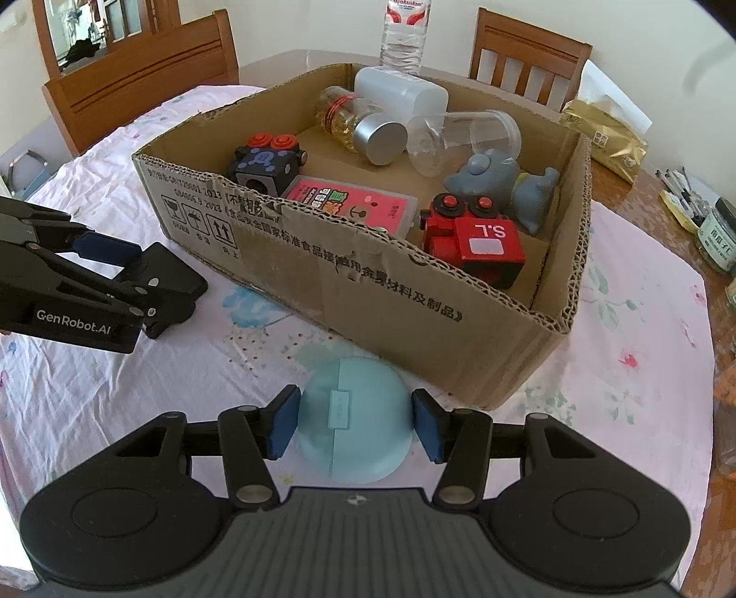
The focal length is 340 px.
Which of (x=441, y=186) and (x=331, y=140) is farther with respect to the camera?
(x=331, y=140)

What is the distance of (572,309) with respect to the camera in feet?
0.339

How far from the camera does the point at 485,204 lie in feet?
0.574

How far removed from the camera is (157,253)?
20.7 cm

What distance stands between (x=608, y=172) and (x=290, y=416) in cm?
46.9

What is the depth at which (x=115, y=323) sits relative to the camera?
0.113 metres

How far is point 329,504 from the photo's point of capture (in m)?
0.054

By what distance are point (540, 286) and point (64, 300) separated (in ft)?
0.748

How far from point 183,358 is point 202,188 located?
0.093m

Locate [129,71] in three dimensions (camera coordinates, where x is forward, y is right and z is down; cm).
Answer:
(38.7, -40.3, -43.2)

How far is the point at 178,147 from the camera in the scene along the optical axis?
0.191 m

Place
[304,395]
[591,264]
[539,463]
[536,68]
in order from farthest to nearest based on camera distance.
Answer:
1. [536,68]
2. [591,264]
3. [304,395]
4. [539,463]

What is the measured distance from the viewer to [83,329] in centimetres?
10.1

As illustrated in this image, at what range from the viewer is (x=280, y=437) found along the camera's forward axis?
0.341ft

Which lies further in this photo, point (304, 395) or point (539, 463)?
point (304, 395)

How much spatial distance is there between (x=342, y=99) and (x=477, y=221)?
0.541 ft

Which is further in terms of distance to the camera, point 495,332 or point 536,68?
point 536,68

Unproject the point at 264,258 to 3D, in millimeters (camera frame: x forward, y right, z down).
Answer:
(162, -45, -28)

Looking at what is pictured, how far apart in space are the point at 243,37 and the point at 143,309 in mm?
1783

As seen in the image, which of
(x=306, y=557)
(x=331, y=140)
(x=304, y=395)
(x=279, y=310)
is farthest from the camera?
(x=331, y=140)

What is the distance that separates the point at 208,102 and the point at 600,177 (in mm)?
530

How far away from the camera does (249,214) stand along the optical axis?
14.2 cm

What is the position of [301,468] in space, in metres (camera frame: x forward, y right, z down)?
(0.143, -0.025, 0.069)
